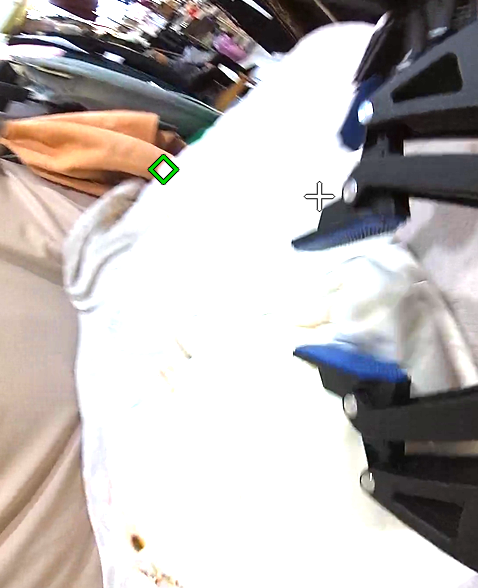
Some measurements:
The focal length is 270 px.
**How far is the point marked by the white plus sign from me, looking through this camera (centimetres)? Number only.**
28.9

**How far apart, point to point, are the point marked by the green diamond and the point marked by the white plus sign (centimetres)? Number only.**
45.1

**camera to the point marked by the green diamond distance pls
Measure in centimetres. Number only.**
59.4

